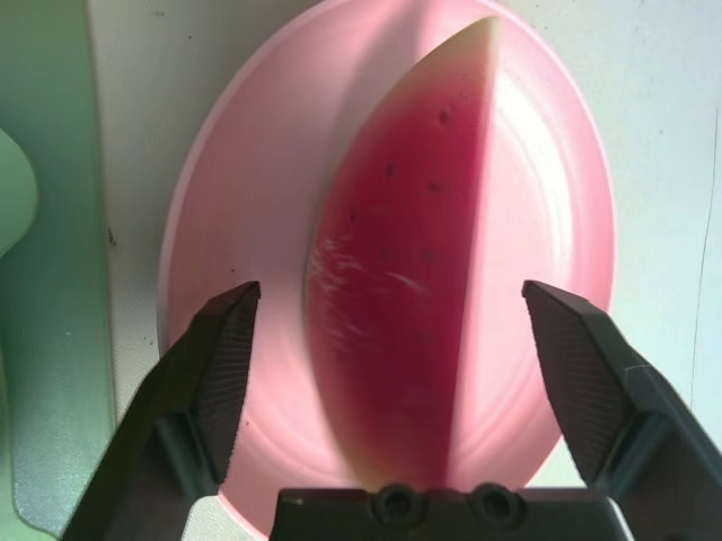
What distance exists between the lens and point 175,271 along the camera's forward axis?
12.5 cm

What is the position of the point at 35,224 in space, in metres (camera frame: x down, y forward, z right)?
(-0.011, 0.107, -0.078)

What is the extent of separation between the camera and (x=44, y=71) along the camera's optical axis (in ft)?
0.34

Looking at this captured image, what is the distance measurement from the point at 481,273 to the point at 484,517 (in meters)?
0.13

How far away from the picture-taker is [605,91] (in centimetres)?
21.4

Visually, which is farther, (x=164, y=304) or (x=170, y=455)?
(x=164, y=304)

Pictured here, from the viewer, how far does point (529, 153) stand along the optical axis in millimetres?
187

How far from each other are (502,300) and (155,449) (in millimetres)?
152

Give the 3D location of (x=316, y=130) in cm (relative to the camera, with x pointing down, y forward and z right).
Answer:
(-4.5, 14.3, -1.2)

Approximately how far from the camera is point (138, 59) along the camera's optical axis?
11.4cm

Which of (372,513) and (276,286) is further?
(276,286)

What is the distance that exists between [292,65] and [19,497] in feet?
0.46

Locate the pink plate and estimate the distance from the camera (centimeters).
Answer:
[227, 203], 13.1 centimeters

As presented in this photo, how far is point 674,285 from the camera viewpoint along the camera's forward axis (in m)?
0.27

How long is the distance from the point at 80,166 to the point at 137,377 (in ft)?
0.19

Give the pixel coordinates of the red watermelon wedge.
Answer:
[405, 328]

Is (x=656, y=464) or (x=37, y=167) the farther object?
(x=37, y=167)

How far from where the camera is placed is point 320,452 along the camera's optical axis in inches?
6.15

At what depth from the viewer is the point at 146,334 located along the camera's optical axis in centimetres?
12.4
